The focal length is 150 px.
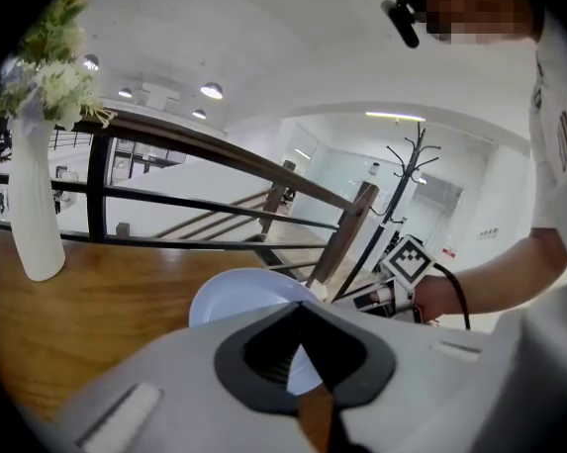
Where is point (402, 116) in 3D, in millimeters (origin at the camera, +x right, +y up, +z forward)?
(1224, 1192, 1082)

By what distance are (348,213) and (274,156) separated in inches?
97.03

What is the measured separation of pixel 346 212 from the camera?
1.15 metres

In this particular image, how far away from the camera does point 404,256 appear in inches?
7.28

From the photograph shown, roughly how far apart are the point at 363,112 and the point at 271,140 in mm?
2117

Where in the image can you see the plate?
(238, 295)

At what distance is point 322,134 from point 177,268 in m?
4.22

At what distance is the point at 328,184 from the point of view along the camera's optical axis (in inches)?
150.54

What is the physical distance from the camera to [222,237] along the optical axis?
2.17 meters

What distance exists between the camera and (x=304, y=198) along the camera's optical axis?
4.07 m

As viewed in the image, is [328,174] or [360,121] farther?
[328,174]

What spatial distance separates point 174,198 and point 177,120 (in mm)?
7069

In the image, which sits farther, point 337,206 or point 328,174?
point 328,174

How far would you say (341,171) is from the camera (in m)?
3.56

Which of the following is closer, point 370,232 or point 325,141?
point 370,232

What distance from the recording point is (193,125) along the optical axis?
505.9cm

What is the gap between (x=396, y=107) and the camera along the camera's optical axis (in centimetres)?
102.0

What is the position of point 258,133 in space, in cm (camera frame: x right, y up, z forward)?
(-67.9, 245.2, 355.4)
